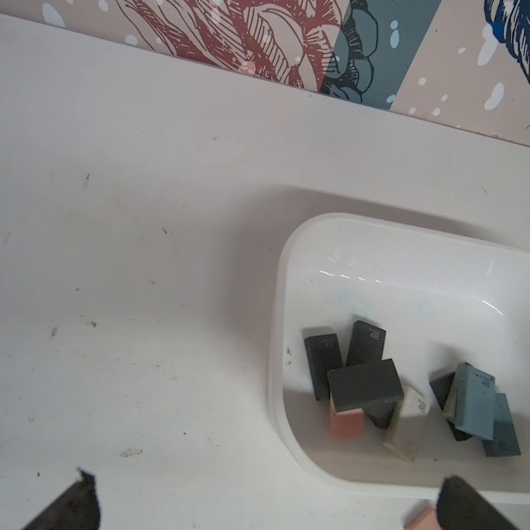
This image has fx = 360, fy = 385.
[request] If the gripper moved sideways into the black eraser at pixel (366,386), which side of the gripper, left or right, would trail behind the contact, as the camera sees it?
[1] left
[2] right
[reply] 1
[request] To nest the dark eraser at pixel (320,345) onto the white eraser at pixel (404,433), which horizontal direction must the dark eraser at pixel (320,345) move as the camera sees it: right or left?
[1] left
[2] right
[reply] 2
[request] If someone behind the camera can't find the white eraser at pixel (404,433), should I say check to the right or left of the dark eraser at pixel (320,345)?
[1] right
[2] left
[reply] 1
